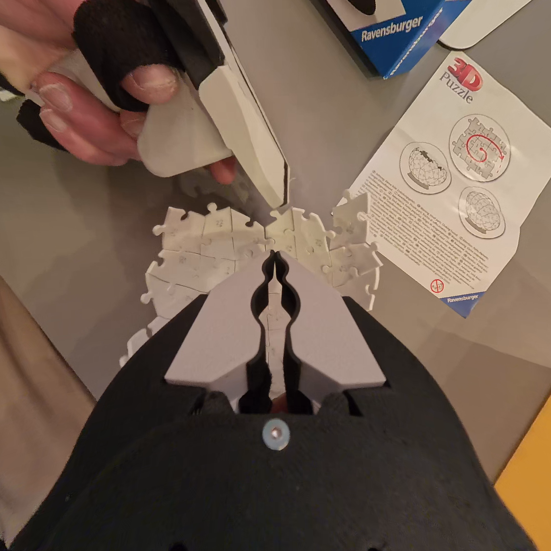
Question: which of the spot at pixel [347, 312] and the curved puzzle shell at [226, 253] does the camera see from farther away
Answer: The curved puzzle shell at [226, 253].

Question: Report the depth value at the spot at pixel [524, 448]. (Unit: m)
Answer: 0.191 meters.

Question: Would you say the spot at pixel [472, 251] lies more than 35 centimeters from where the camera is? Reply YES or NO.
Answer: NO.

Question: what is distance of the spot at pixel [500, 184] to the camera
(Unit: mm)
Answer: 214 millimeters.

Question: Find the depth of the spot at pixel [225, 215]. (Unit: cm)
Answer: 14.7 centimeters.

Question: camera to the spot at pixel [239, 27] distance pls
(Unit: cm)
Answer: 19.5 centimeters.

